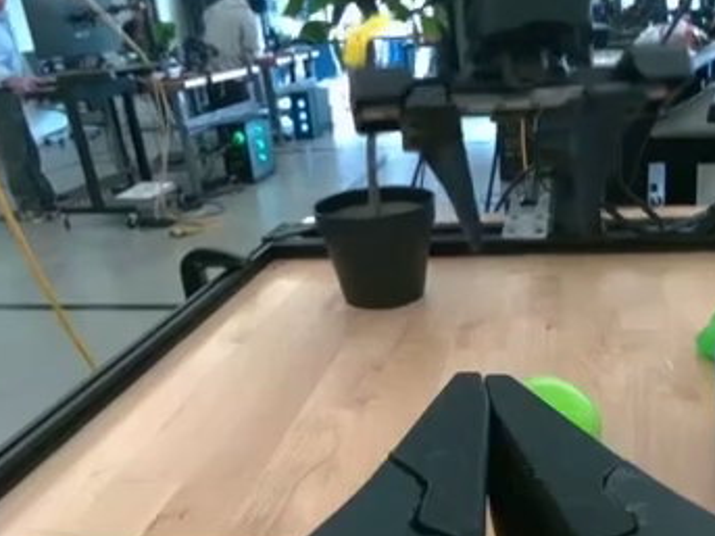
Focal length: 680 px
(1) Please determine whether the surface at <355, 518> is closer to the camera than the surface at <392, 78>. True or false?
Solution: true
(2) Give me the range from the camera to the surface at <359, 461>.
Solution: about 434 mm
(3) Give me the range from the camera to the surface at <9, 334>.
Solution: about 3121 mm
